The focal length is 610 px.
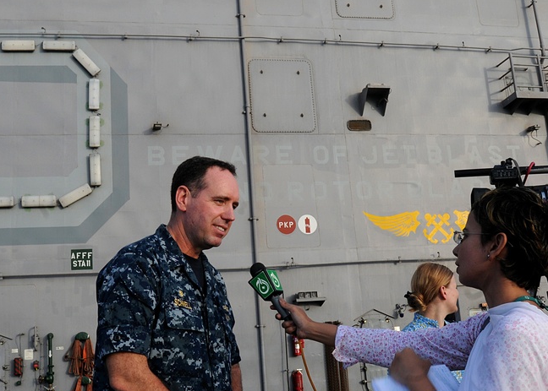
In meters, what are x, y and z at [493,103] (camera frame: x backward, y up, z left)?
(-14.56, 2.22, -5.30)

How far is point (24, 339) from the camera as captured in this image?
461 inches

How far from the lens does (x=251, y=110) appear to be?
1353 cm

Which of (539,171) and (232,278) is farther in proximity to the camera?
(232,278)

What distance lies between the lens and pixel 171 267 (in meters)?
2.52

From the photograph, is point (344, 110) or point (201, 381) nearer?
point (201, 381)

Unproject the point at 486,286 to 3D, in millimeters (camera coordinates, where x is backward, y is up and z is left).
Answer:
(-1986, -304, -706)

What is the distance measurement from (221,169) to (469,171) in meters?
1.14

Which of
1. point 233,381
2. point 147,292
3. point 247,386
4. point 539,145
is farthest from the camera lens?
point 539,145

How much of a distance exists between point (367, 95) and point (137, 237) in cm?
592

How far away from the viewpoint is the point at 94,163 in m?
12.6

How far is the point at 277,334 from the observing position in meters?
12.5

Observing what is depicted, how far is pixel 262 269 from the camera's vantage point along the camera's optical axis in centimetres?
311

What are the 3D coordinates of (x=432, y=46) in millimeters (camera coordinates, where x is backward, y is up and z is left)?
(-14566, 3568, -3812)

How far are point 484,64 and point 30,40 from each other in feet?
34.0

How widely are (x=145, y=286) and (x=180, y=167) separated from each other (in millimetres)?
679

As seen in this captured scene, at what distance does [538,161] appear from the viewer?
47.3 ft

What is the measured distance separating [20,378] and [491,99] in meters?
12.0

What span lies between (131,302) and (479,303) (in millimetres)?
12290

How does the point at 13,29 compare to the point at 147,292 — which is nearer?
the point at 147,292

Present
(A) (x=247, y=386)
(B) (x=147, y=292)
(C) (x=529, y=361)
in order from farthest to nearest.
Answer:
(A) (x=247, y=386)
(B) (x=147, y=292)
(C) (x=529, y=361)

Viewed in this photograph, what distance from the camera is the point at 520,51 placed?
14.9 meters

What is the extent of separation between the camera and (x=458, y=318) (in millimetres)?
10827
